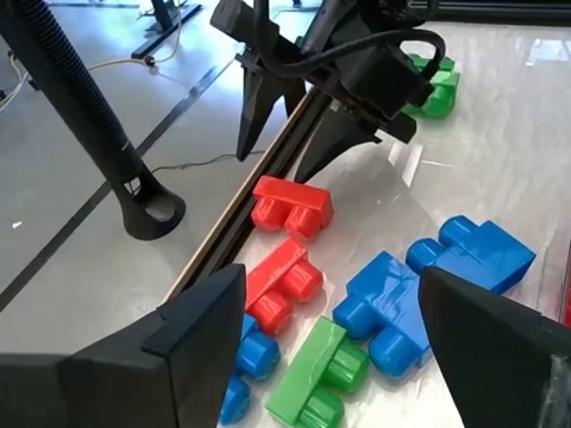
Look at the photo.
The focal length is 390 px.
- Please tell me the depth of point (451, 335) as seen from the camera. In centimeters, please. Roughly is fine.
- 9 cm
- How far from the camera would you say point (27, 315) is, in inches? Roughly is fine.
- 54 in
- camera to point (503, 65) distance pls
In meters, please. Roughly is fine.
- 0.42 m
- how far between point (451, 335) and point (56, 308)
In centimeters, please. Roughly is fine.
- 158 cm
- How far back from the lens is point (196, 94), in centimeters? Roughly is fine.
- 210 cm
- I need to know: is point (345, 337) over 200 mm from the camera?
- yes
